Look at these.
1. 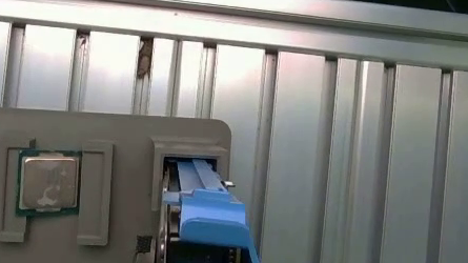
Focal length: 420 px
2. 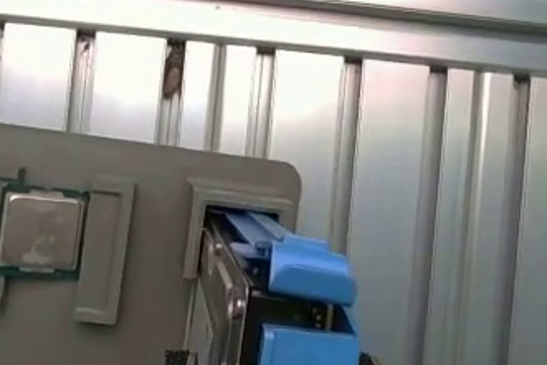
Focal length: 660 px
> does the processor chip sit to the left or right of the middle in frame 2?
left
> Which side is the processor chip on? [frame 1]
left
